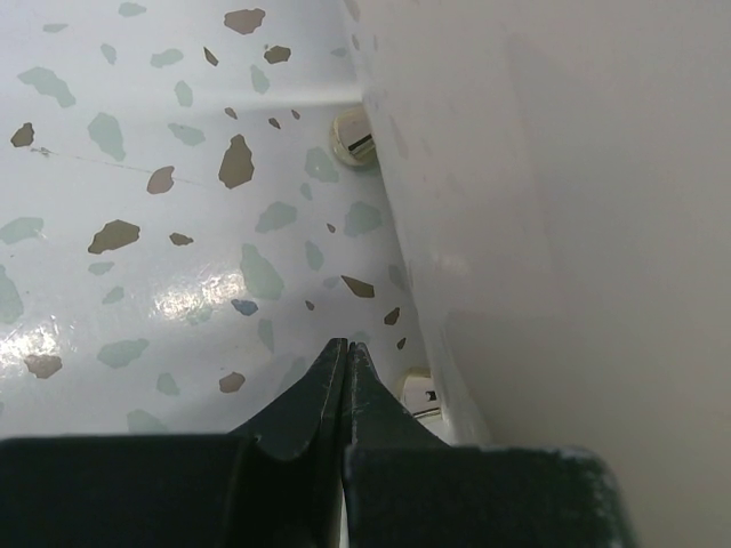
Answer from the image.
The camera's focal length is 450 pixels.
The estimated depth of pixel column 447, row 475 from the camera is 32 millimeters.
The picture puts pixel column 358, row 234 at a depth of 216 millimeters.
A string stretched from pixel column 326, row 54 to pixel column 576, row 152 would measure 185 millimeters.
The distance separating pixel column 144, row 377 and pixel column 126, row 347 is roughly 13 millimeters.
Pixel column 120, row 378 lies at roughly 166 millimeters from the camera.
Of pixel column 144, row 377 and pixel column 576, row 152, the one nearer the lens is pixel column 576, row 152.
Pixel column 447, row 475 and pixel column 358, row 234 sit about 188 millimeters from each other.
